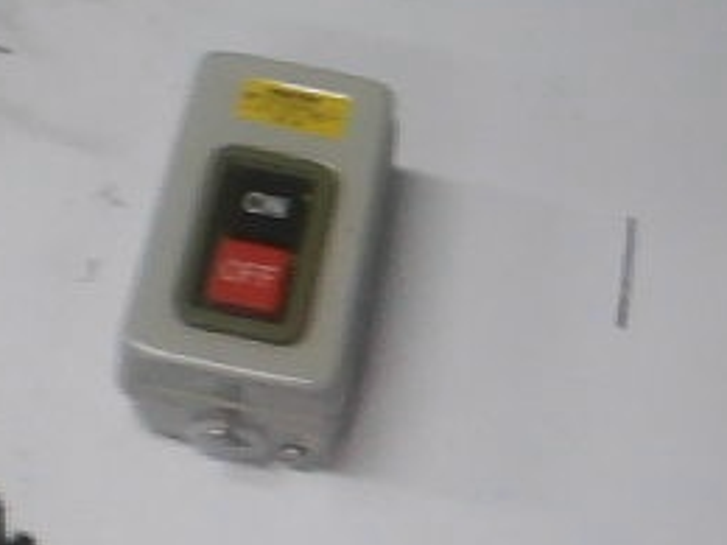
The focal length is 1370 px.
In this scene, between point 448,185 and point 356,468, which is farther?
point 448,185

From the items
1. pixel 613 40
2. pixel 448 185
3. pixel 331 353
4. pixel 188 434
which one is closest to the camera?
pixel 331 353

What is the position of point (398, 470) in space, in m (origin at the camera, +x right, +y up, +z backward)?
(0.010, -0.054, -0.377)

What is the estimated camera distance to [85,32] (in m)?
0.438

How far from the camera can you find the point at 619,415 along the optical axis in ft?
1.278

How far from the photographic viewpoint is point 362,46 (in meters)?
0.443

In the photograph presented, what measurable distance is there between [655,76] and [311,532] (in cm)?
18.8

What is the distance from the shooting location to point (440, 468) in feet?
1.241

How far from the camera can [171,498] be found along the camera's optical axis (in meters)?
0.370

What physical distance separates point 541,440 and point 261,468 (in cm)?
7.8

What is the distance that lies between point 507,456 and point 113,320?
0.117 meters

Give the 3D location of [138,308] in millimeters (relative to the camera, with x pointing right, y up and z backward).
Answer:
(-55, -9, -339)

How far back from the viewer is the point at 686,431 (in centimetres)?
38.9

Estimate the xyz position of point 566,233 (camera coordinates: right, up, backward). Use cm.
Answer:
(6.2, 1.2, -41.5)

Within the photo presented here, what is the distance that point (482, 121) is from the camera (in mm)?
432

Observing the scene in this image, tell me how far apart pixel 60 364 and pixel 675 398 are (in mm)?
173

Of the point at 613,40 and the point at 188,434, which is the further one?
the point at 613,40

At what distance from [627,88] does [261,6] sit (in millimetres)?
122

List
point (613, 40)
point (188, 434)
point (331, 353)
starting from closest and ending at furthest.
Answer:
point (331, 353) < point (188, 434) < point (613, 40)

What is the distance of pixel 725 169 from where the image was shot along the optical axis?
430 millimetres

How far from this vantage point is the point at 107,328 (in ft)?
1.284

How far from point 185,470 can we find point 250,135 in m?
0.092

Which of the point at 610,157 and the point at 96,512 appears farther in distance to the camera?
the point at 610,157
